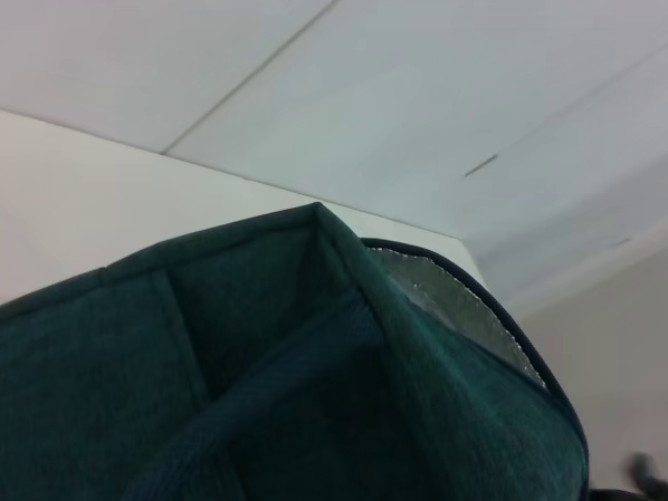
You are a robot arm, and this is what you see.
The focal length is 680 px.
The distance between the camera and point column 573, row 355 comes out to 1598 mm.
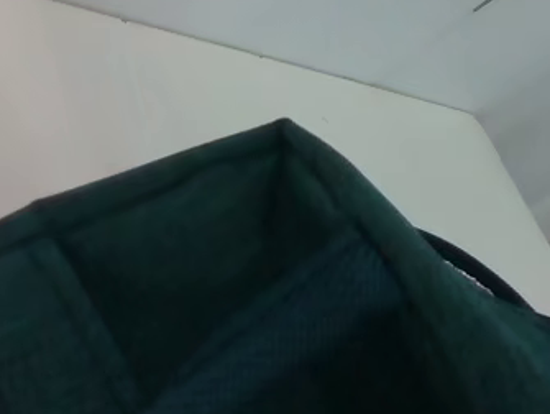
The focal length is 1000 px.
The distance between the camera and point column 522, row 147 comes out to 1124 mm.
